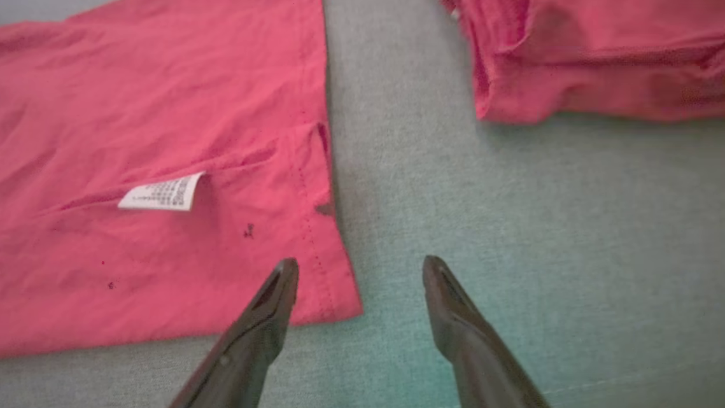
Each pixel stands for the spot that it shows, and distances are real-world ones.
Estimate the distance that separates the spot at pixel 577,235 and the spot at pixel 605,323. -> roughly 3.8 cm
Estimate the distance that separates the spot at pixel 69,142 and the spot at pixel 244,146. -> roughly 10.6 cm
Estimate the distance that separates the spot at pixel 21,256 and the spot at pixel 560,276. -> roughly 25.8 cm
